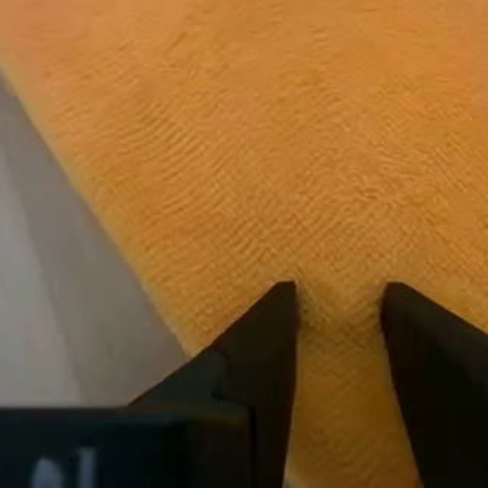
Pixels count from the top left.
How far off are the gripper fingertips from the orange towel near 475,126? Approximately 51 mm.
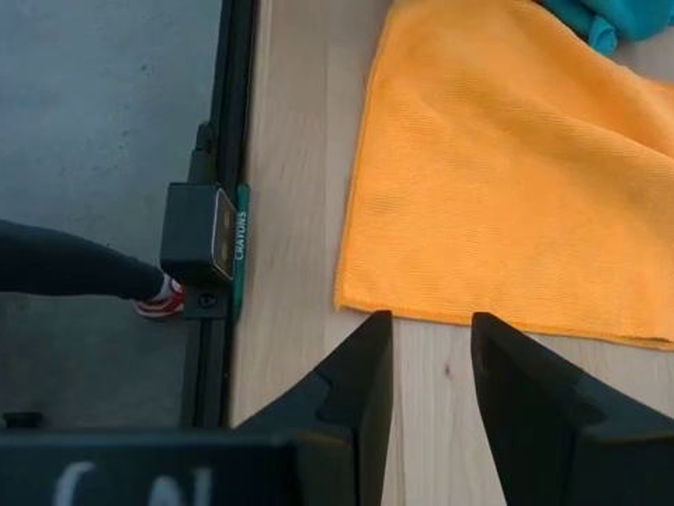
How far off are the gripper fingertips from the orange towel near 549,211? Approximately 250 mm.
